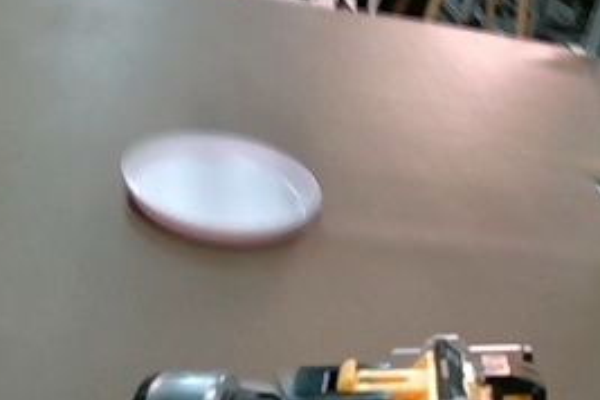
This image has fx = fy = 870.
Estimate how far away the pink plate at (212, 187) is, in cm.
84.3
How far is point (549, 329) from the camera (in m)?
0.767
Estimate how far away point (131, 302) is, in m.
0.665
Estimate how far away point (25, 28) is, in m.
1.140
